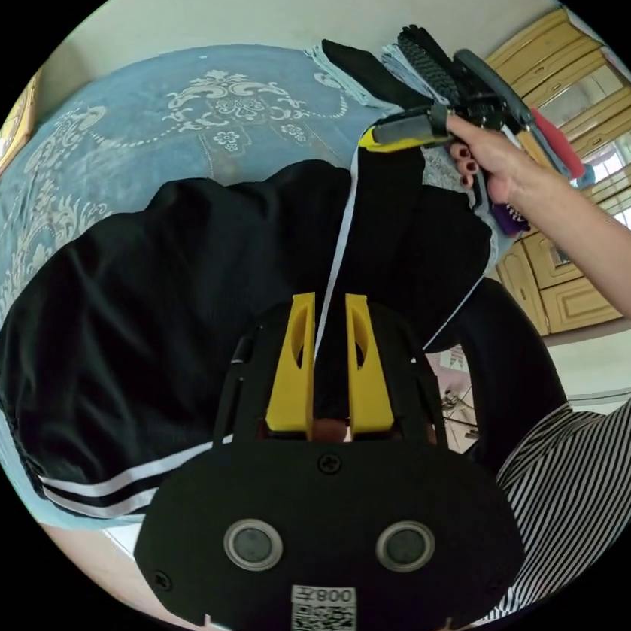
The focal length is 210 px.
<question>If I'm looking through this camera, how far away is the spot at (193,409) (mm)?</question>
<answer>186 mm</answer>
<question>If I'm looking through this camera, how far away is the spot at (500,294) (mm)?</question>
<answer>389 mm</answer>
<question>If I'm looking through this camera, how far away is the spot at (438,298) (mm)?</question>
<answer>317 mm</answer>
